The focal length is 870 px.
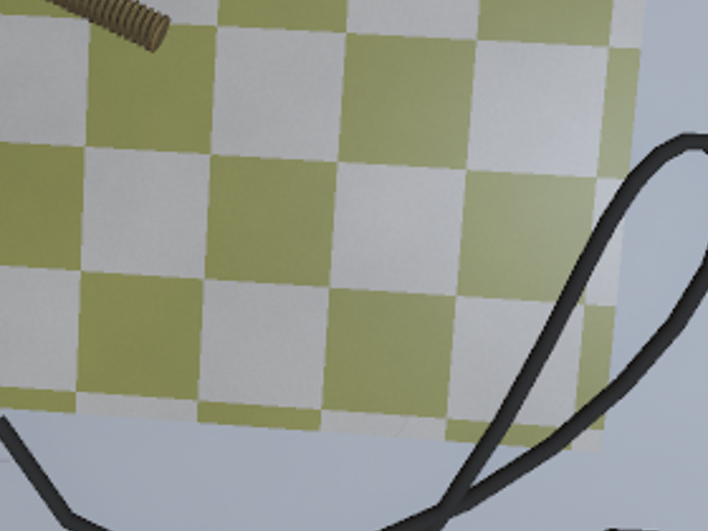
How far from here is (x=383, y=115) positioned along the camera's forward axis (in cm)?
17.0

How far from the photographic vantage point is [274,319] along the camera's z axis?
6.95 inches

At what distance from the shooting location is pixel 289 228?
0.173 metres

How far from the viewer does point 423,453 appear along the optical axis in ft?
0.604

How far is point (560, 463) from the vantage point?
18.6 centimetres

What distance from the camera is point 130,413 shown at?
179 millimetres

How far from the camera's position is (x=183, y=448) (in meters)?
0.181

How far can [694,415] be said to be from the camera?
0.185 meters
